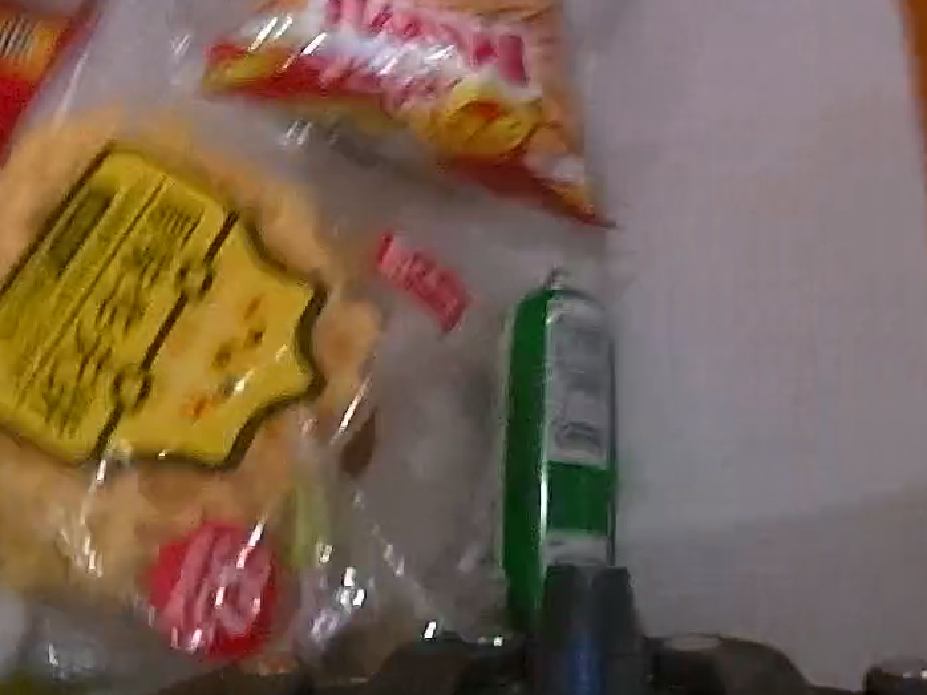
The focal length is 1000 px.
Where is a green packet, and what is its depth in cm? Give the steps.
Pixel: (561, 432)
Endpoints: (501, 455), (615, 455)
Apparent span = 615 - 501 = 114 px
Physical span ≈ 2.2 cm
Depth = focal length × physical span / apparent span = 1000 × 2.2 / 114 = 19.3 cm
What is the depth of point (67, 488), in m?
0.130
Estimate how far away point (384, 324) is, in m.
0.169
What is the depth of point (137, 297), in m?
0.144
